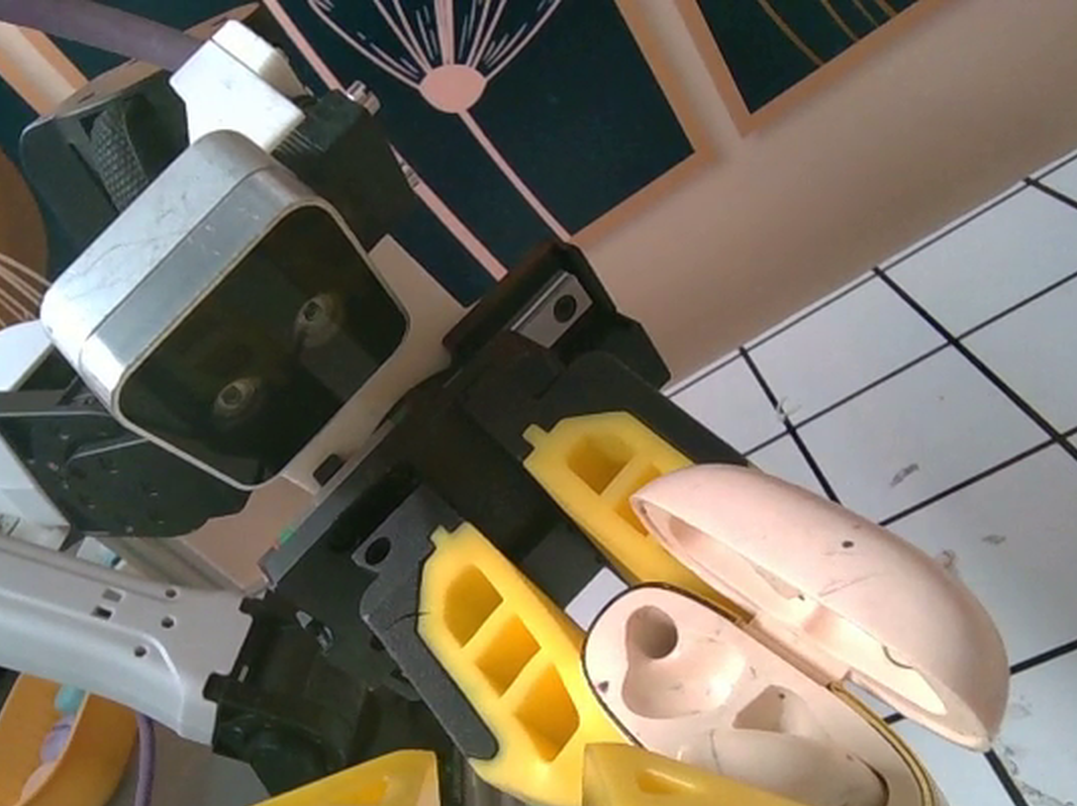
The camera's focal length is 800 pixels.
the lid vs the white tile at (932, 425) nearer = The lid.
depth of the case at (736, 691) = 10.5 cm.
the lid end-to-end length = 4.8 cm.
